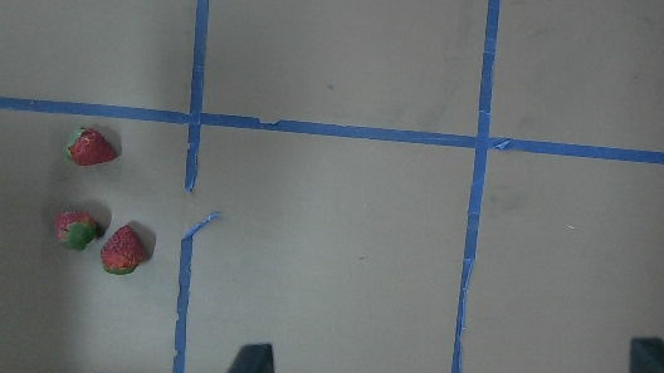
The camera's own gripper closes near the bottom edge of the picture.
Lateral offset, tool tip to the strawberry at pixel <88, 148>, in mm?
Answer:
left: 269 millimeters
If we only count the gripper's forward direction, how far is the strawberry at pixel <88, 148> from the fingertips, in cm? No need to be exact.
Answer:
31 centimeters
